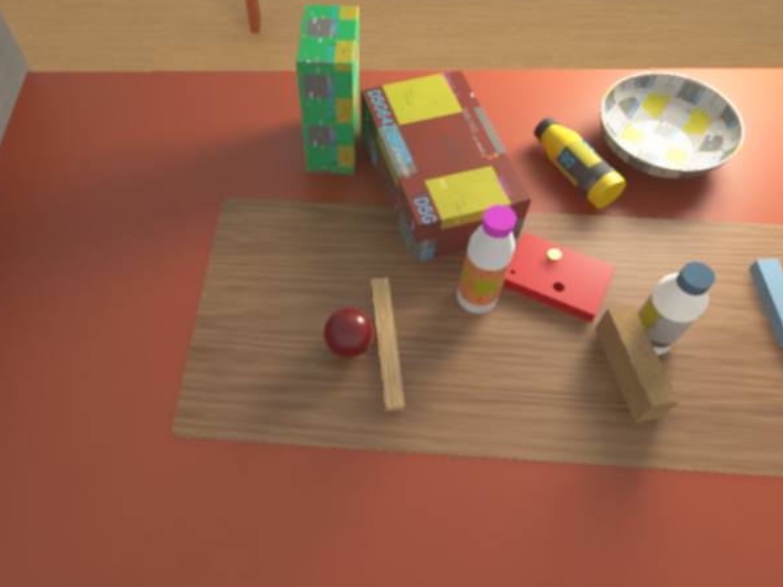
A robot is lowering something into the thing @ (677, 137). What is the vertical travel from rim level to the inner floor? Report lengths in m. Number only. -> 0.043
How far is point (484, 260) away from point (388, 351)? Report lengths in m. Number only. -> 0.138
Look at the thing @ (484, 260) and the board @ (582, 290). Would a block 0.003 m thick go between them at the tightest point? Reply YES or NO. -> YES
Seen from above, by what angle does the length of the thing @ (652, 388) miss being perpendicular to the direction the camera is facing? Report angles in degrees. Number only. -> 77
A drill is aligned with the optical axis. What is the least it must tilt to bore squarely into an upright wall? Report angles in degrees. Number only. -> 57
